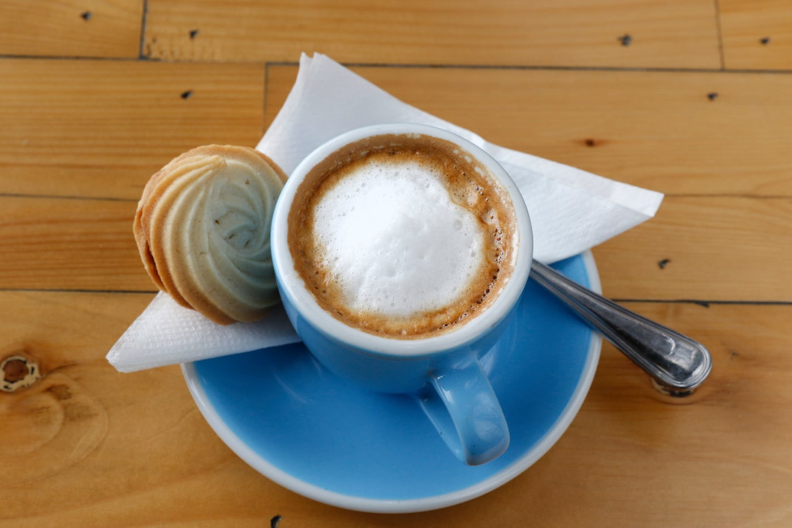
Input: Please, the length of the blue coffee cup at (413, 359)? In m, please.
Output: approx. 0.101 m
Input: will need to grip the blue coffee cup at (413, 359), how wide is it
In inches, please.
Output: approx. 2.6 in
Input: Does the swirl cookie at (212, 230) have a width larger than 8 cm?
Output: nope
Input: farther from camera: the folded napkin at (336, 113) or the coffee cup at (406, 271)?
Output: the folded napkin
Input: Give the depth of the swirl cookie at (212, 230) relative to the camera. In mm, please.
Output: approx. 320 mm
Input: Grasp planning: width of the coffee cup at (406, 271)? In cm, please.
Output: approx. 7.5 cm
